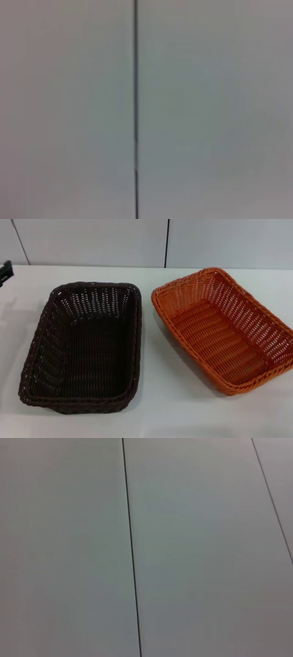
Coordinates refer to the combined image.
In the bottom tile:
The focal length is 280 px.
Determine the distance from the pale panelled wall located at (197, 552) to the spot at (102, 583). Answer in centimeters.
20.3 cm
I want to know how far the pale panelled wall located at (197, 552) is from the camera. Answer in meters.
0.560 m
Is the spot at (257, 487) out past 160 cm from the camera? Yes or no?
No
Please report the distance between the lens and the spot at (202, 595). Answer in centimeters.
53.0 cm
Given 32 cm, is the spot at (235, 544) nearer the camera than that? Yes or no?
No
